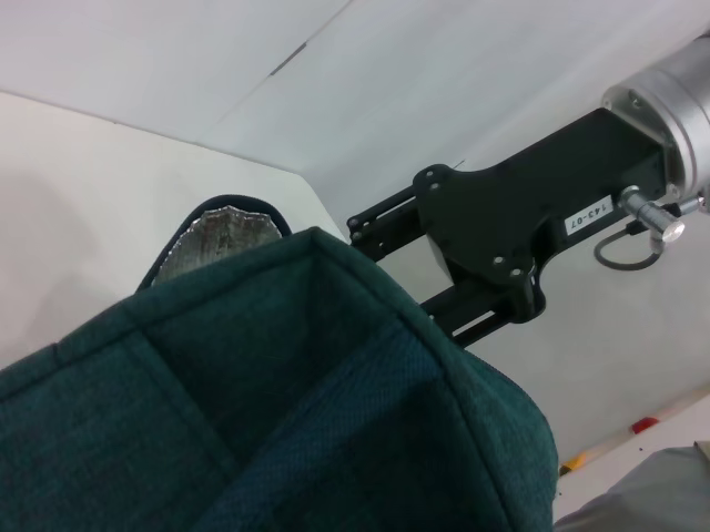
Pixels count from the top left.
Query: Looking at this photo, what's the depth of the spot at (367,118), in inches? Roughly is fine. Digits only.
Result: 33
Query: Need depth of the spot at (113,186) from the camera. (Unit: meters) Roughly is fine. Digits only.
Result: 0.50
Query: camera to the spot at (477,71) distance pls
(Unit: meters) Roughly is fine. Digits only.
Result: 0.88
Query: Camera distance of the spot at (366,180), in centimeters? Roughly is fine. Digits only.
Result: 104
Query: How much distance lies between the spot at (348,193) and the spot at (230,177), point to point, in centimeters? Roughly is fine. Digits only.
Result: 38
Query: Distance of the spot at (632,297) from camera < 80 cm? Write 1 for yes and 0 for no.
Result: 0
